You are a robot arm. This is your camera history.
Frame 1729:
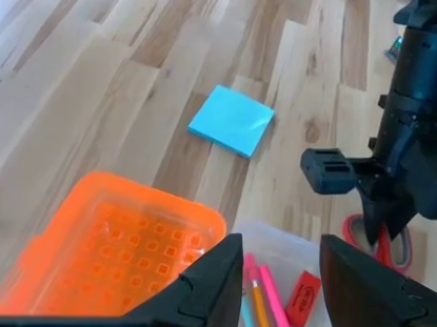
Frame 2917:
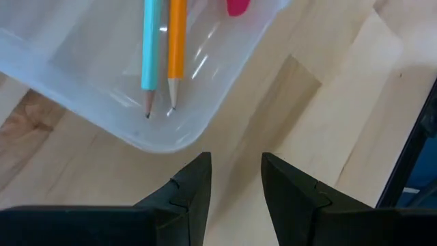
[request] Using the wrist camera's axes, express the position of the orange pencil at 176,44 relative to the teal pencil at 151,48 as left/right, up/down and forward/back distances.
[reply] right: 0.4 inches, up: 0.1 inches, forward: 0.1 inches
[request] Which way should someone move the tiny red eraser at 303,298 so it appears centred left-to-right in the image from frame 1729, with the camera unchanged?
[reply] left
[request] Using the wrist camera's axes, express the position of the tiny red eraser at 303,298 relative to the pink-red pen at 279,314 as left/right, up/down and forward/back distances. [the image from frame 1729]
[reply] right: 0.9 inches, up: 0.5 inches, forward: 0.4 inches
